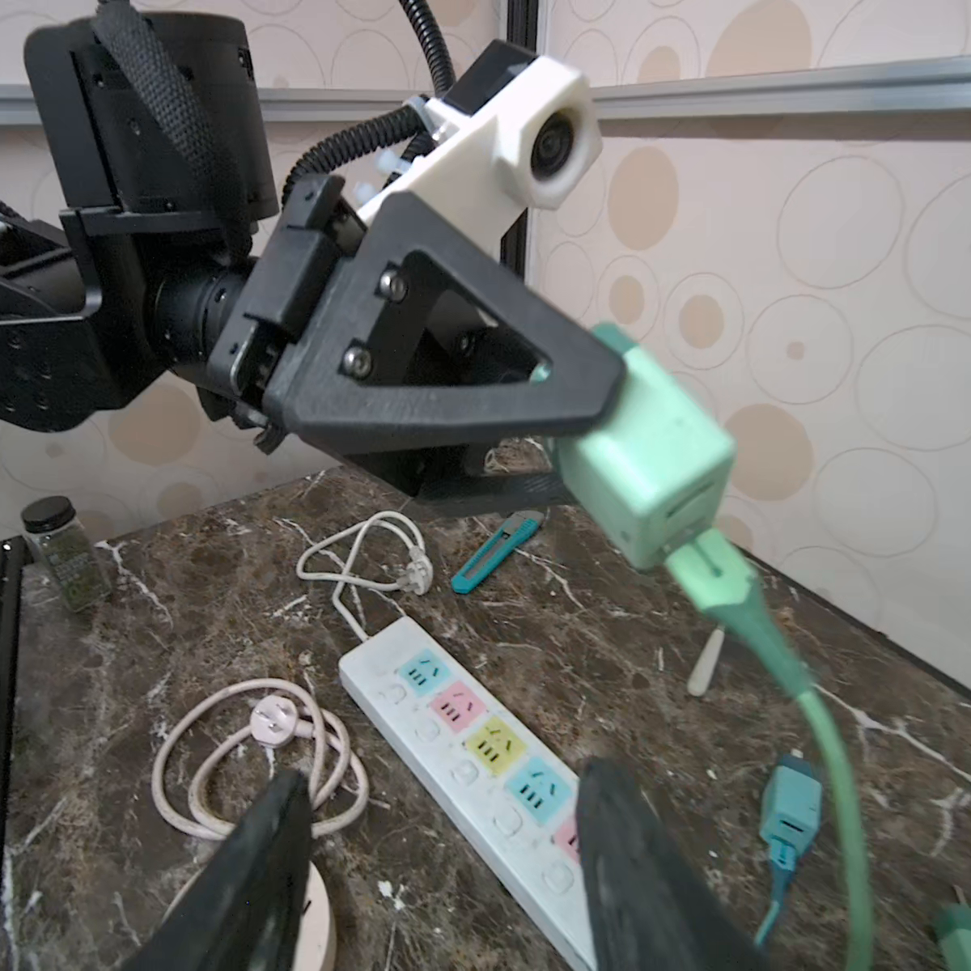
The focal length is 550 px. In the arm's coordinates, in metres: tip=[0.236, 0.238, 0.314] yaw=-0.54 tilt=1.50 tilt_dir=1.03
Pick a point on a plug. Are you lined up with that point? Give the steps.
Plug: pixel (646, 458)
Where the gripper would land if it went straight down: below the image
Offset right in the image ~ 0.043 m
Offset up in the image ~ 0.045 m
Image right, in the arm's axes = (cos(yaw), sin(yaw)) = (cos(-0.54), sin(-0.54)) = (0.858, -0.514)
Image up, in the arm's axes = (-sin(yaw), cos(yaw)) = (0.514, 0.858)
Move = offset right * image right + offset up * image up = 0.043 * (0.858, -0.514) + 0.045 * (0.514, 0.858) = (0.060, 0.017) m
New position = tip + move = (0.236, 0.238) + (0.060, 0.017) = (0.296, 0.255) m
Distance to move = sqrt(0.060**2 + 0.017**2) = 0.062 m
Lined up (within 0.02 m)? 0.062 >= 0.02, so no
